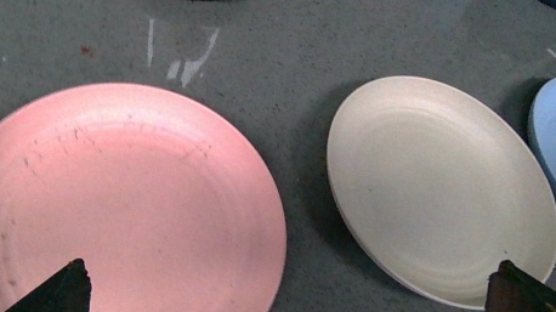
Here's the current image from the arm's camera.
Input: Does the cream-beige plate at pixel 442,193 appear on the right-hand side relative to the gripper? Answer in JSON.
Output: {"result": true}
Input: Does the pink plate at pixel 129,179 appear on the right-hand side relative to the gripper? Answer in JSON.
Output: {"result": false}
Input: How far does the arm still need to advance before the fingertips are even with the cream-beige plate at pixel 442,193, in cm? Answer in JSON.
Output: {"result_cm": 28.5}
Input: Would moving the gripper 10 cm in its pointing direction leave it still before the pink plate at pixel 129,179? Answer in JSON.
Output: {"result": true}
